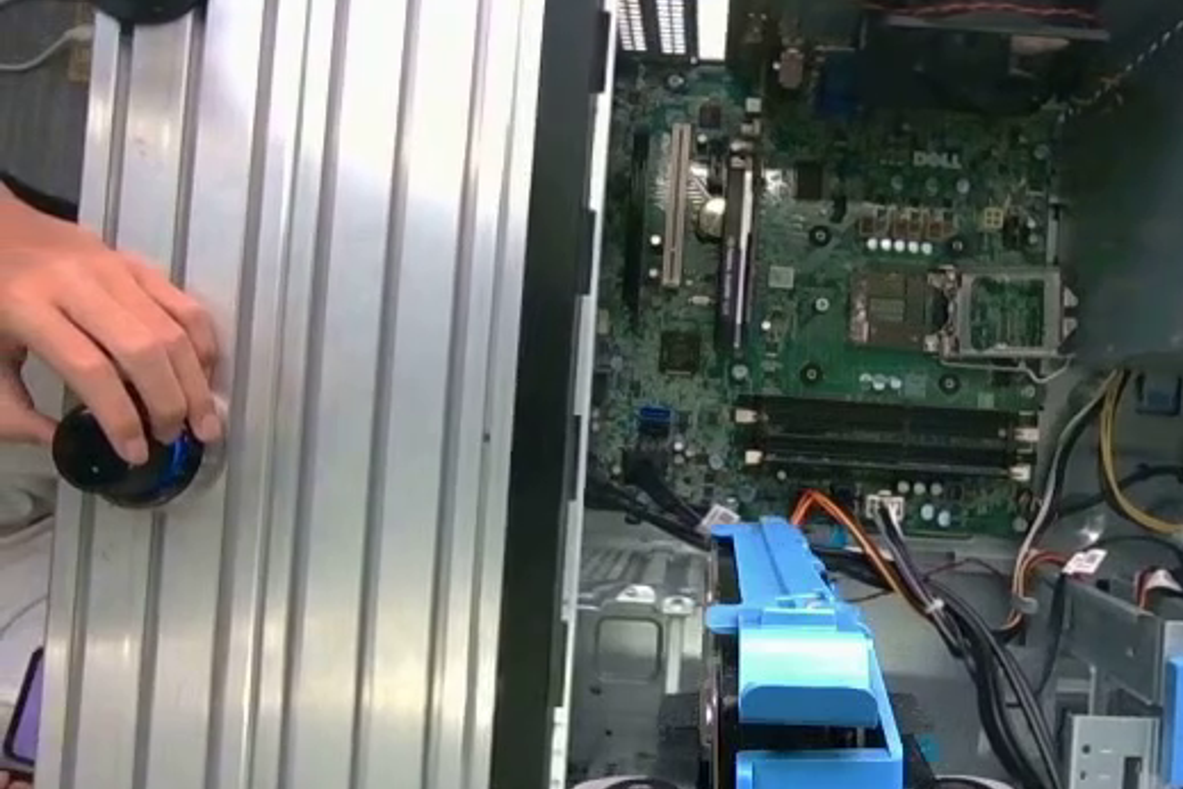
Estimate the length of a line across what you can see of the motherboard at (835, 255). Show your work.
Real size ≈ 20.3 cm
Edges: (814, 486), (849, 111)
Size in the image = √((849 - 814)² + (486 - 111)²) = 377 px
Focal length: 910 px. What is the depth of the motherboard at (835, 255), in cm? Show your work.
Depth = focal length · real size / size in the image = 910 · 20.3 / 377 = 49.0 cm
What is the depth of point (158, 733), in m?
0.49
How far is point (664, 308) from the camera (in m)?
0.48
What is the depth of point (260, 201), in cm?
50.5
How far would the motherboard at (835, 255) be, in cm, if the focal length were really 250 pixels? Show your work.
Depth = focal length · real size / size in the image = 250 · 20.3 / 377 = 13.5 cm
